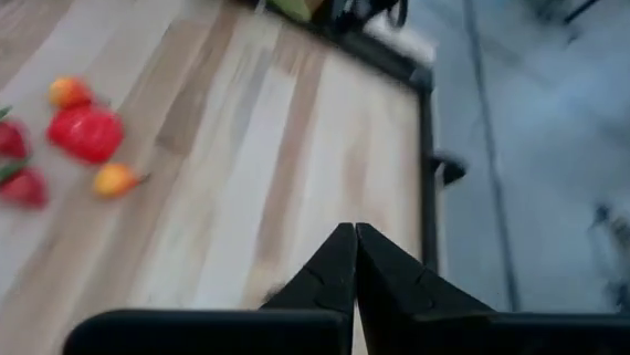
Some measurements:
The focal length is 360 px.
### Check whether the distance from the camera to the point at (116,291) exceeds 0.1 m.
Yes.

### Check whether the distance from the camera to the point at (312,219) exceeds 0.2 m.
Yes.

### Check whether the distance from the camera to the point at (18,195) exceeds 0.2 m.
Yes.

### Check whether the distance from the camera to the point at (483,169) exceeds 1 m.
Yes.

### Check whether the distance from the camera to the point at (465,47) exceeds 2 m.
Yes.

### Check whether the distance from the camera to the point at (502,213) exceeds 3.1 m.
No.

